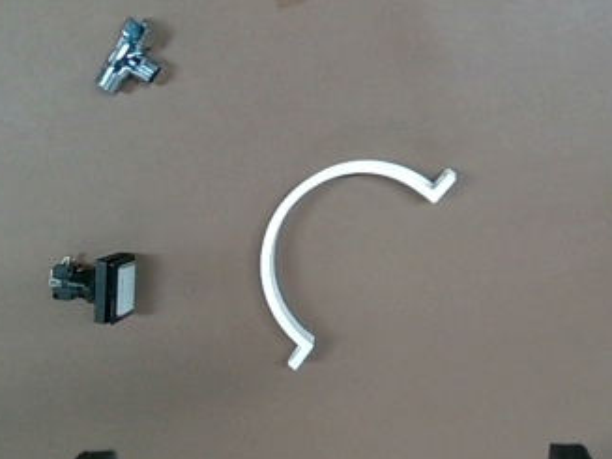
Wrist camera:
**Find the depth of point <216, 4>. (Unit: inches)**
22.2 in.

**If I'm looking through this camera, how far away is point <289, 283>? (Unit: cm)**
59.6 cm.

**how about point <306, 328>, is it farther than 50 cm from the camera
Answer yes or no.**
Yes.

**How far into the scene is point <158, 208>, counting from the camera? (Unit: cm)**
59.6 cm.

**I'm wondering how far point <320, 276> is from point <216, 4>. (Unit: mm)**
229 mm.

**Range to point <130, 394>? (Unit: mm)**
624 mm.

